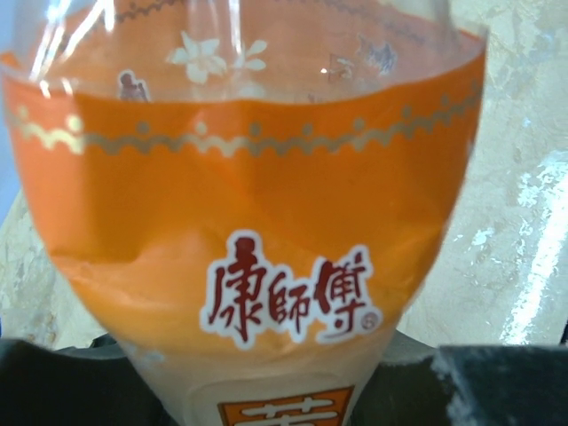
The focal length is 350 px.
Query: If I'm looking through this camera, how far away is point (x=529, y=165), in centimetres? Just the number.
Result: 28.8
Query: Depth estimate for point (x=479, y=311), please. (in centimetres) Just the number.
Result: 27.6
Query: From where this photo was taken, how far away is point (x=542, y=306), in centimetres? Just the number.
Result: 26.1
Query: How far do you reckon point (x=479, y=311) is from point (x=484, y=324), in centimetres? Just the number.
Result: 1.0
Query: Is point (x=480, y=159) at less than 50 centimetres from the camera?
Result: Yes.
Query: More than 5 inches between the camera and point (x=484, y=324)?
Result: Yes.
